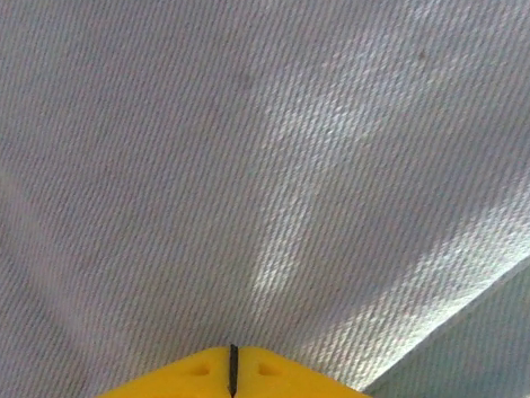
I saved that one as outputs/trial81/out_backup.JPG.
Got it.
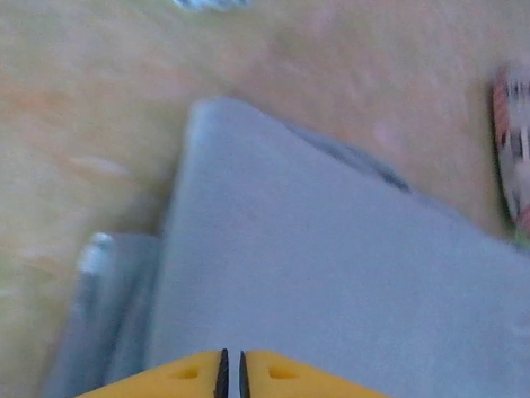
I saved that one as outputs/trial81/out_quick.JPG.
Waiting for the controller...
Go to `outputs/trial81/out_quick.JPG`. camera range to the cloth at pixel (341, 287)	25.0 centimeters
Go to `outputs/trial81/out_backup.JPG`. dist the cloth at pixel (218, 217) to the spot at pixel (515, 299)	6.5 centimeters
